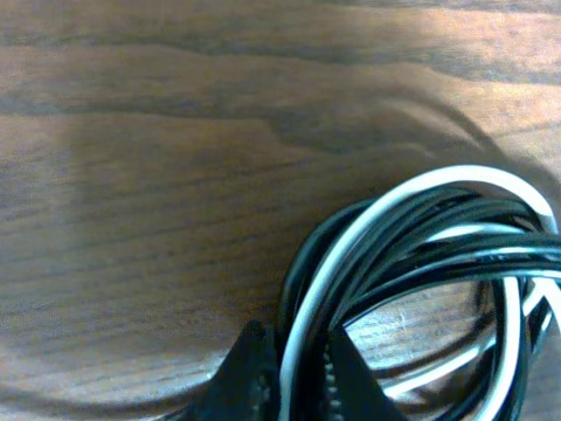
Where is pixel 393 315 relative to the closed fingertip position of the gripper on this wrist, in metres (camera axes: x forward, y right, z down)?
(0.005, 0.027, -0.006)

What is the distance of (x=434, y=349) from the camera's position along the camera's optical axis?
10.4 centimetres

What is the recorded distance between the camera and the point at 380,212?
0.09m

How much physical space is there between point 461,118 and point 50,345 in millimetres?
118

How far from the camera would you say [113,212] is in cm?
9.1

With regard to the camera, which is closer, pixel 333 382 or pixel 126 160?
pixel 333 382

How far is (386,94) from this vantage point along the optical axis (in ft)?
0.31

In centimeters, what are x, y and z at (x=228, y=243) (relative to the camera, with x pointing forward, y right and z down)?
(9.5, -1.3, 0.8)

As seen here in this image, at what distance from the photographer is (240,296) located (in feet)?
0.32

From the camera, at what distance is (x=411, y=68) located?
9.4 centimetres

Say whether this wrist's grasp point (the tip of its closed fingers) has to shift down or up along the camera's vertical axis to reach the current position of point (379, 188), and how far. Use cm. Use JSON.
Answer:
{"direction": "up", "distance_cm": 3.9}

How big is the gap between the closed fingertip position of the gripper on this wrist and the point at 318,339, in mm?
12

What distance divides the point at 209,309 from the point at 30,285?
4.2 cm

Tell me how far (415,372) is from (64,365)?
0.302ft

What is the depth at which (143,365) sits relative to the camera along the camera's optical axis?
98 millimetres

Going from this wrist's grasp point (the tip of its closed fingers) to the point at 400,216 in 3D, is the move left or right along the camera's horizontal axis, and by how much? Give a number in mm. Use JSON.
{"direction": "right", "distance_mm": 25}

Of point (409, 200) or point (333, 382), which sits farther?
point (409, 200)

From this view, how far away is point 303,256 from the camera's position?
0.304 ft

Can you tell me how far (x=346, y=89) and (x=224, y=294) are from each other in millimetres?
60

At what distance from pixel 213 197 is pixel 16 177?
0.143 feet

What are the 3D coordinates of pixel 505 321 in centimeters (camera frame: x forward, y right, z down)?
(9.6, 5.9, 2.9)

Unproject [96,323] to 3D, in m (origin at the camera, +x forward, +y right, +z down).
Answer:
(0.095, -0.045, 0.028)

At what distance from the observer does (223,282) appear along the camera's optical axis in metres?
0.10

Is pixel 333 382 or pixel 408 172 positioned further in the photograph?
pixel 408 172
